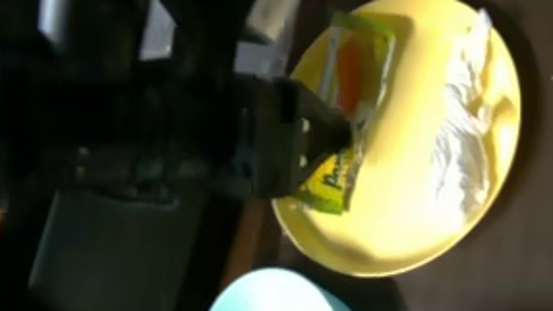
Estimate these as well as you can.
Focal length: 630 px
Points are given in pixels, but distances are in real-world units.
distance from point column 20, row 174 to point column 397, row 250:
21.1 centimeters.
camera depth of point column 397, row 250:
38.1 centimeters.
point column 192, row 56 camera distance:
34.1 centimeters.
